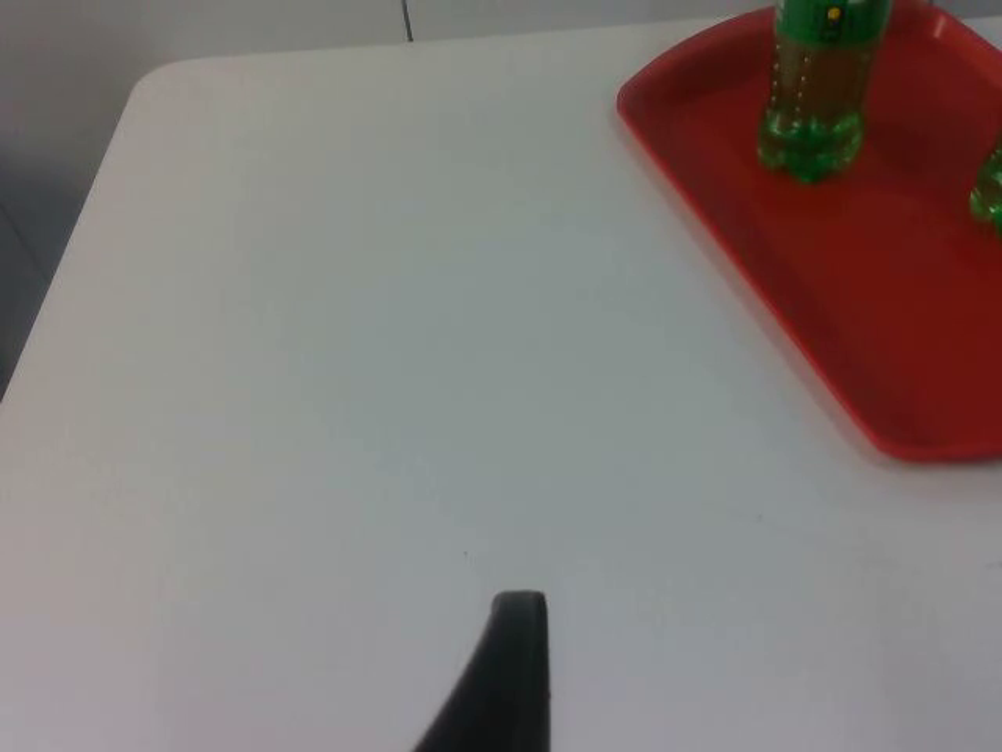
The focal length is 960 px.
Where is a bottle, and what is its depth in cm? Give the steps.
Position in the image: (814, 94)
Opposite edges: (771, 80), (865, 94)
Apparent span = sqrt((865 - 771)**2 + (94 - 80)**2) = 95 px
Real span ~ 5.4 cm
Distance = focal length * real span / apparent span = 960 * 5.4 / 95 = 54.6 cm
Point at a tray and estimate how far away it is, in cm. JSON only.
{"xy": [877, 314], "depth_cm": 52.4}
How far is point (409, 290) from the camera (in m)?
0.57
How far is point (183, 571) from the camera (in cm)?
45.6
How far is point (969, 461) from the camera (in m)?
0.46
